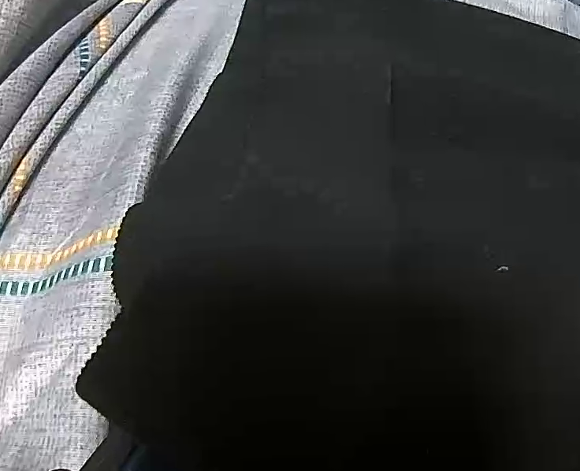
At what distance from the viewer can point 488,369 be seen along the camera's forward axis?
0.110m

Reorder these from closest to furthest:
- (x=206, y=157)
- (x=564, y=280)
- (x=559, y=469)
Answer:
(x=559, y=469) < (x=564, y=280) < (x=206, y=157)

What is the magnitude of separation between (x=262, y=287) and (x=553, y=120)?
12.9 centimetres

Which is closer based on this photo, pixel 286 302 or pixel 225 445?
pixel 225 445

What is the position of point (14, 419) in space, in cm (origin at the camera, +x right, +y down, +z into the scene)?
(-7.4, 4.5, 10.5)

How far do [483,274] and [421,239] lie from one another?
0.77 inches

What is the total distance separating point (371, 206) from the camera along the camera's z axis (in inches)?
5.40

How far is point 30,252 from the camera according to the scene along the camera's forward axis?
0.470ft

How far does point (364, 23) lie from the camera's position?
19.3cm

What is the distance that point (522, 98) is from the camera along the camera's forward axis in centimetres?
16.9

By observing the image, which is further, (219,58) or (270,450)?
(219,58)

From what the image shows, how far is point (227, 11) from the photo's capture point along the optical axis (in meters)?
0.228

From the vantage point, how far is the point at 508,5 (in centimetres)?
26.6

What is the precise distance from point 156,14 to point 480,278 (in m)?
0.205

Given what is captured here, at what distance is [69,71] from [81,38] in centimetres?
2.4

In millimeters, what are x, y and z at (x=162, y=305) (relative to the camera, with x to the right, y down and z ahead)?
(-32, 17, 117)

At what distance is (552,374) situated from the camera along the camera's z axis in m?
0.108

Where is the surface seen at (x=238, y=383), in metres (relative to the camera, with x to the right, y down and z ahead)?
(-0.013, 0.033, 0.107)

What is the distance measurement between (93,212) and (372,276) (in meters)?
0.090

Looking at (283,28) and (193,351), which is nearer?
(193,351)

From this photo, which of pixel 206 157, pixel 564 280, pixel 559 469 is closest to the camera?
pixel 559 469

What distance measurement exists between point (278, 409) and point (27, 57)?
6.57 inches

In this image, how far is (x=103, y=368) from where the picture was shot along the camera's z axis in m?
0.105
